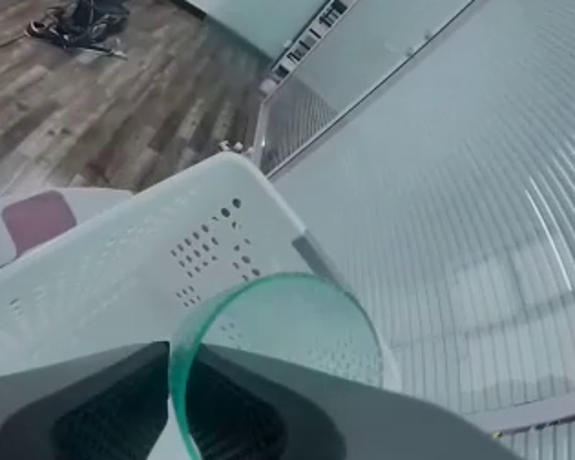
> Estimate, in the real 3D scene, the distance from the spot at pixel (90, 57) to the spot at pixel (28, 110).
660 millimeters
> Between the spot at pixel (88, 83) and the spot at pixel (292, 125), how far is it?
1249 millimeters
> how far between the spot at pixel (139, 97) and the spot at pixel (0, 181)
990 millimeters
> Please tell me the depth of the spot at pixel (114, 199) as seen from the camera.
334 millimeters
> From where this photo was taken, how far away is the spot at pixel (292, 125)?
1628 millimeters
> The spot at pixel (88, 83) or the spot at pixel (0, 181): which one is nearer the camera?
the spot at pixel (0, 181)
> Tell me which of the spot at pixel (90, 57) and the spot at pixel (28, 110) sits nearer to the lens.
the spot at pixel (28, 110)
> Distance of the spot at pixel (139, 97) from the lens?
1396 millimeters
